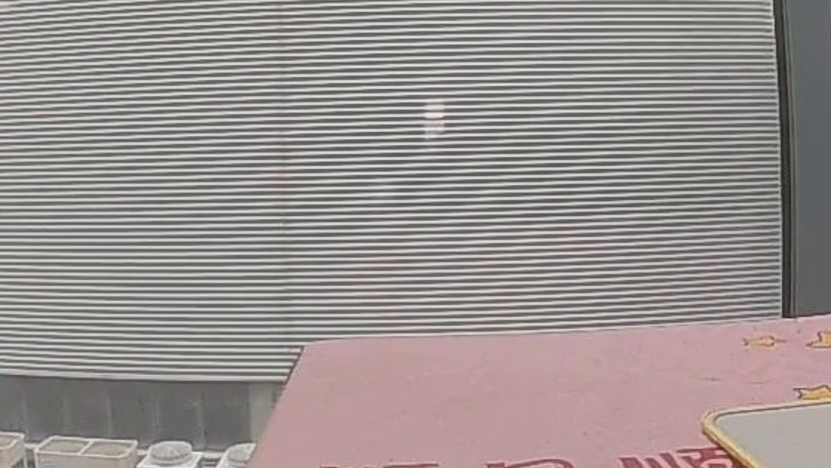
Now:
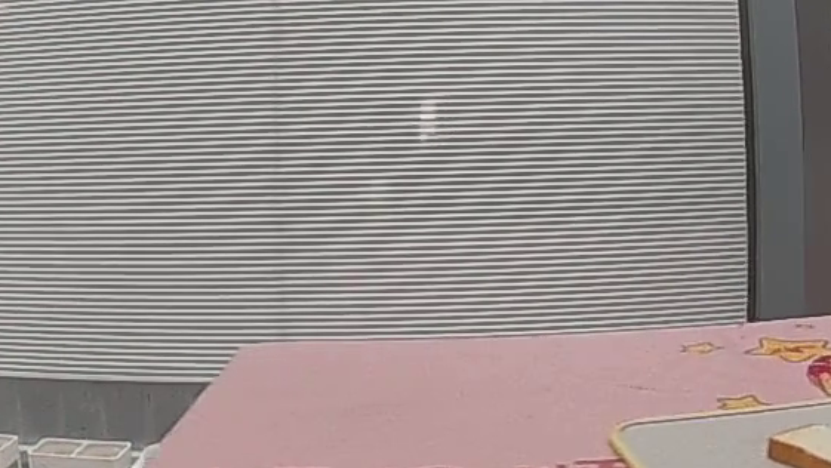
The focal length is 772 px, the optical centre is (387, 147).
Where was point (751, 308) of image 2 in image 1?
[787, 303]
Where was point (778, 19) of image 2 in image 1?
[814, 18]
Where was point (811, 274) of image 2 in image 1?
out of view
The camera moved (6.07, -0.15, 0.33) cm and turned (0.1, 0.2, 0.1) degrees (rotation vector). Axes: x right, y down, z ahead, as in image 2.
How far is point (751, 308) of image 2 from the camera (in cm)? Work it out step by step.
In image 1: (787, 303)
Lens distortion: too large to triangulate
Depth ≈ 115.1 cm
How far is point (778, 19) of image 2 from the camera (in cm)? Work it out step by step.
In image 1: (814, 18)
Lens distortion: too large to triangulate
Depth ≈ 106.0 cm
